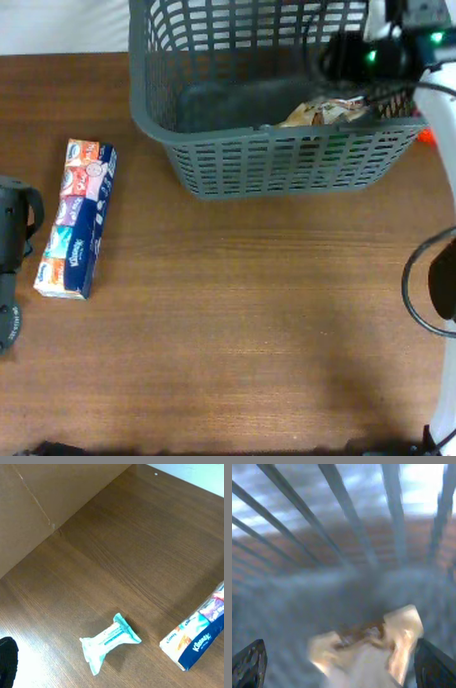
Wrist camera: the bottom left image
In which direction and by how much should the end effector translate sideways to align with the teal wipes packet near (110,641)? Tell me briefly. Close to 0.043 m left.
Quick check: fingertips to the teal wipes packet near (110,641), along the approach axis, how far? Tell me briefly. 0.255 m along the approach axis.
